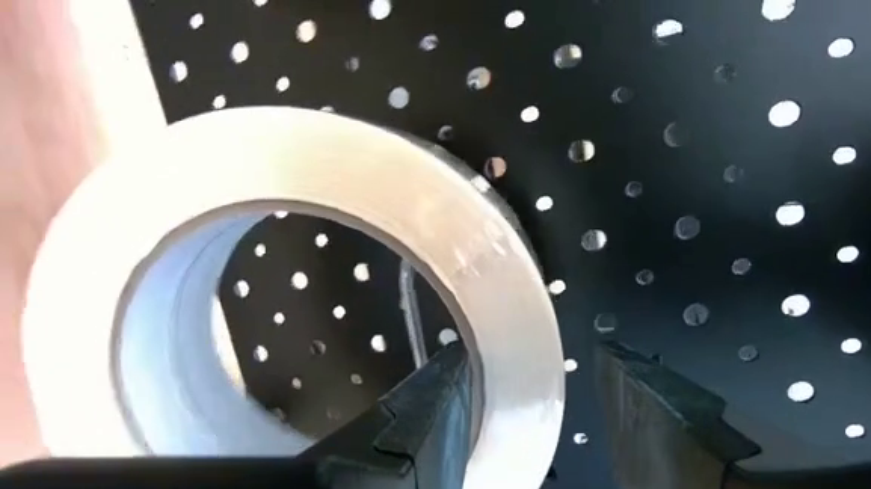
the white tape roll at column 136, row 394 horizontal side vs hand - left
